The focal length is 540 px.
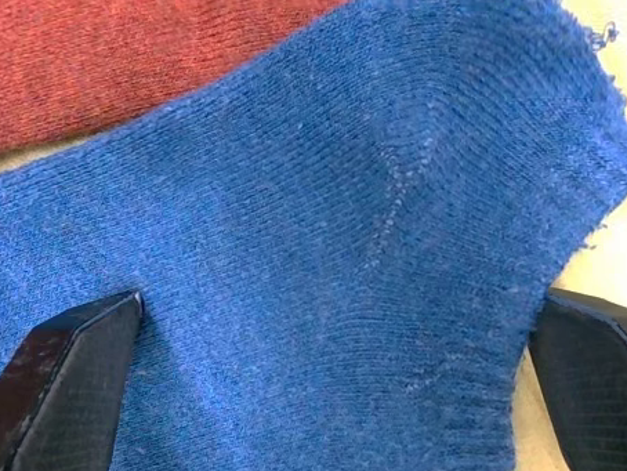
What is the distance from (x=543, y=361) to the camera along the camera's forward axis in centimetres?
9.4

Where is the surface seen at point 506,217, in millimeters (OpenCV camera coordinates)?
(33, -3, 93)

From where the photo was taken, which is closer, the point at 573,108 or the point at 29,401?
the point at 29,401

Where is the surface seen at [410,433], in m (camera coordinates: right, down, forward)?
(0.018, 0.036, 0.098)

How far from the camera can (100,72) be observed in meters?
0.10

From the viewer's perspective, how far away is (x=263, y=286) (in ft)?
0.33

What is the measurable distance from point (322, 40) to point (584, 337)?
0.06m

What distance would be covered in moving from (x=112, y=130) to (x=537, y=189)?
0.248ft

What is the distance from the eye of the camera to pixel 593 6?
103mm

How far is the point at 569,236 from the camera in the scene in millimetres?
95

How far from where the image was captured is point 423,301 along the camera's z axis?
9.7cm

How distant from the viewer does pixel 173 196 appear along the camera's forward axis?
0.10 metres

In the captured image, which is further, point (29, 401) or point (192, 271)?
point (192, 271)

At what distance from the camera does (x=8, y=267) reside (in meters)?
0.10

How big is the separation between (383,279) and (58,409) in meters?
0.06

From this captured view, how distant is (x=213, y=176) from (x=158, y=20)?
0.03 meters

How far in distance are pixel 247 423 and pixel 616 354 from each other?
6.2cm

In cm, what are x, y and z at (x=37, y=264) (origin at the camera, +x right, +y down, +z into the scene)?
(-5.2, 0.5, 9.9)

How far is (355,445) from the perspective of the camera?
0.10m

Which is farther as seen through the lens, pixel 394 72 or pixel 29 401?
pixel 394 72

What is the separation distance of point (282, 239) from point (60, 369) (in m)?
0.04
